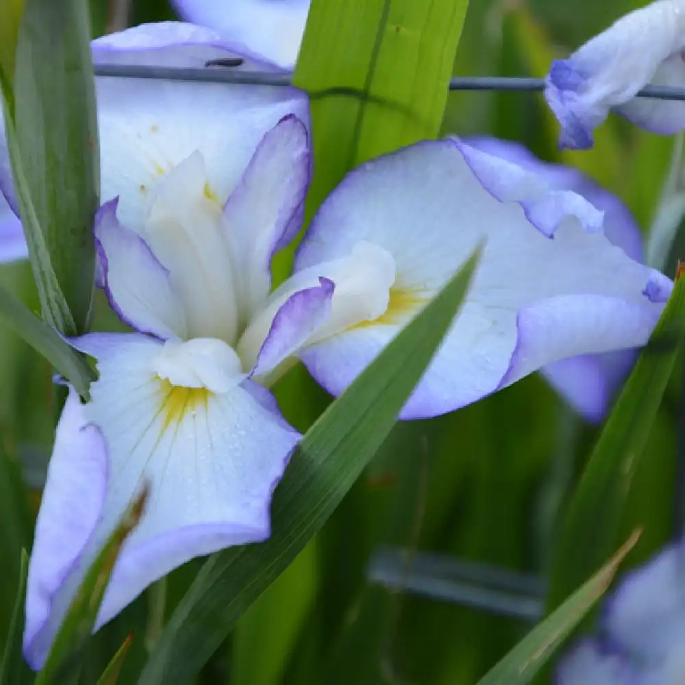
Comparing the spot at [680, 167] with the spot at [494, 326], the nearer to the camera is the spot at [494, 326].
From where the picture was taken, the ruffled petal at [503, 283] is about 28.4 centimetres away.
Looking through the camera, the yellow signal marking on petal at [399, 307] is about 29.9 centimetres away.
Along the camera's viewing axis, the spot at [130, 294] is 28.2 centimetres out.
